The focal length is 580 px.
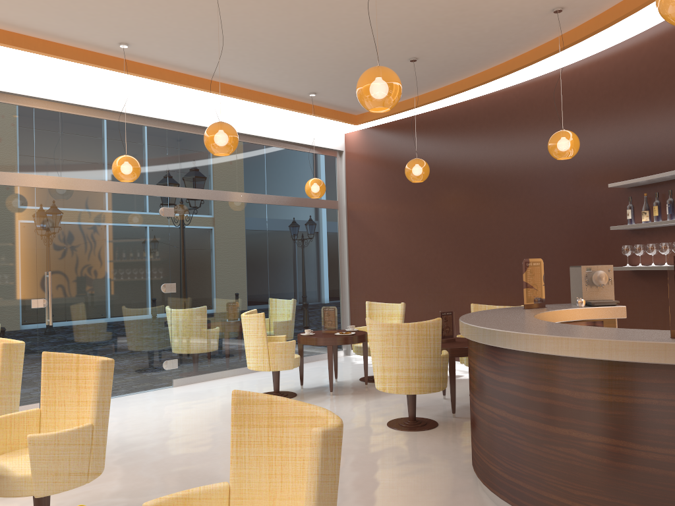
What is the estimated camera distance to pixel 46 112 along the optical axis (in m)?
6.67

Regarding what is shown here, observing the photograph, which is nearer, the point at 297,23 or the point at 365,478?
the point at 365,478

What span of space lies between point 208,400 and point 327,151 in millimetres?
4758

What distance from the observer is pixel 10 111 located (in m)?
6.39

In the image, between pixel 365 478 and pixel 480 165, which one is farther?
pixel 480 165

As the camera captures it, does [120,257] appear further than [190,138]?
No

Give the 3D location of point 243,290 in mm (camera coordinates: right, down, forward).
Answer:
(-1367, 552, 8506)

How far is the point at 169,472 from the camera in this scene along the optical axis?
437 cm

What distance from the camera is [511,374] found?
3.33 meters

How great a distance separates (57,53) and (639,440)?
6.41 meters

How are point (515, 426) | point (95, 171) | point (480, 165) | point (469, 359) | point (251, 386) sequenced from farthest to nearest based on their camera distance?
point (480, 165) > point (251, 386) > point (95, 171) > point (469, 359) > point (515, 426)

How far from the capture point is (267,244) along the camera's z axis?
8.86 meters

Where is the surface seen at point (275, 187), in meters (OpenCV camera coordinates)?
(-0.95, -1.01, 9.02)

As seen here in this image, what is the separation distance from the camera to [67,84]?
22.2 feet

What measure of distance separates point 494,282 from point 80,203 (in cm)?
534

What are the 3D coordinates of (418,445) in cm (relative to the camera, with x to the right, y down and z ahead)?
(67, 159, 483)

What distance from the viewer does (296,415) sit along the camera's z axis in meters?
2.16

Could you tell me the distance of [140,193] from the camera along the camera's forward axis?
24.4ft

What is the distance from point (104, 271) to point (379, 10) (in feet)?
14.3

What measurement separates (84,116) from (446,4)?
4.35 m

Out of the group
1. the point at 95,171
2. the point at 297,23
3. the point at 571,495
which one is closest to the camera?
the point at 571,495

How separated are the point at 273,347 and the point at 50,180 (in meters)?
3.18

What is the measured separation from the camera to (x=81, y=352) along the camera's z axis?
683 cm
